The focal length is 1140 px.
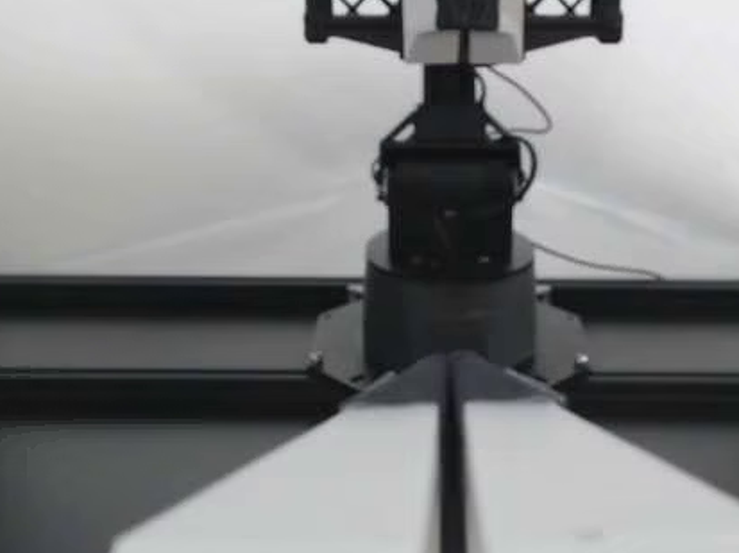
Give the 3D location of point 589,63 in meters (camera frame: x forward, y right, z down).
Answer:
(0.929, 0.179, -0.174)

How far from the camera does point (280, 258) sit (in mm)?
1016

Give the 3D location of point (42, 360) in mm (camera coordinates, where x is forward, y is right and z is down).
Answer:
(898, -250, 65)

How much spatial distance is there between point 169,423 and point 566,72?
1.390ft

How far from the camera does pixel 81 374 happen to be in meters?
0.832

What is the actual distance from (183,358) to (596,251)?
14.50 inches

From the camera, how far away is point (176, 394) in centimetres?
82.3

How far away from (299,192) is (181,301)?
136mm

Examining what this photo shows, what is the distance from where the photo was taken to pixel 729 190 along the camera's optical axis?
3.147 ft

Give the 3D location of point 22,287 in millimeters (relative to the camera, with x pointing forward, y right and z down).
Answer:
(987, -290, 10)

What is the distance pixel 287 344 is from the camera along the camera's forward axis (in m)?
0.904

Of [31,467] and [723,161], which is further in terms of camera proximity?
[723,161]

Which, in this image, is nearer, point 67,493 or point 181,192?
point 67,493

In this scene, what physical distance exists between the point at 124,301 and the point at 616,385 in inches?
16.62

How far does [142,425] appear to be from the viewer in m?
0.801

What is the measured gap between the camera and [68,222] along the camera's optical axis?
1.013m

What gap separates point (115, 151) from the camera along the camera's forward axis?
38.79 inches

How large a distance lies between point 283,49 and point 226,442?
1.118 feet

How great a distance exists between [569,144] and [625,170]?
5.3cm

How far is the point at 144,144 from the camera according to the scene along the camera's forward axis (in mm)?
981
